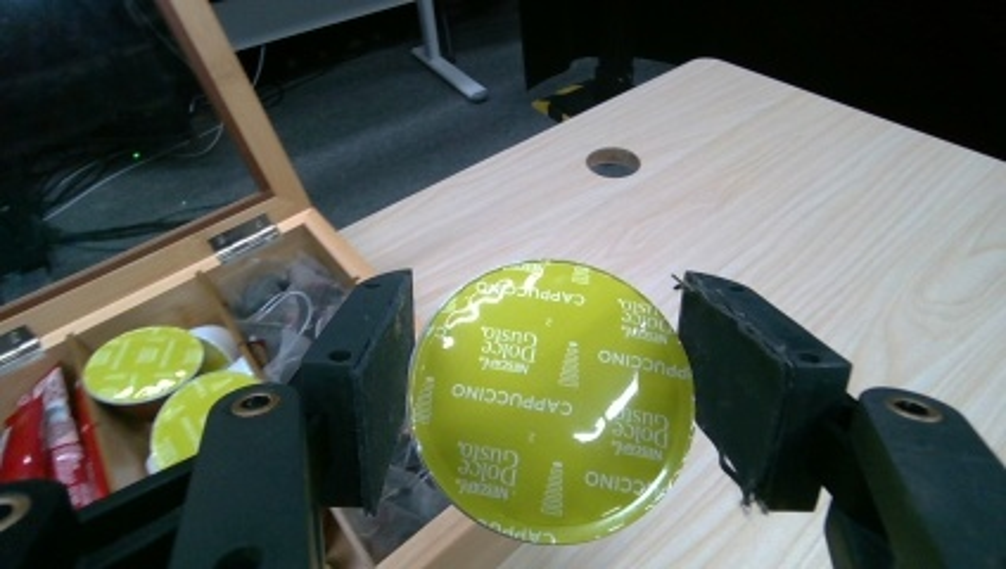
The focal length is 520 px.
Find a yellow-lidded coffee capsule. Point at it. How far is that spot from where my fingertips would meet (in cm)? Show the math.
Where the fingertips would meet: pixel (547, 318), depth ≈ 11.4 cm
Yellow-lidded coffee capsule: pixel (554, 390), depth ≈ 8.6 cm
Ahead = object depth − fingertip depth = 8.6 − 11.4 = -2.8 cm
Right of the fingertips ≈ -0.1 cm
Down from the fingertips ≈ 1.0 cm
Distance = √(ahead² + right² + down²) = √((-2.8)² + (-0.1)² + 1.0²) = 3.0 cm
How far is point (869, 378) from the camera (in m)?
0.31
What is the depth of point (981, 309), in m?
0.34
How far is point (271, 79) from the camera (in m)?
2.07
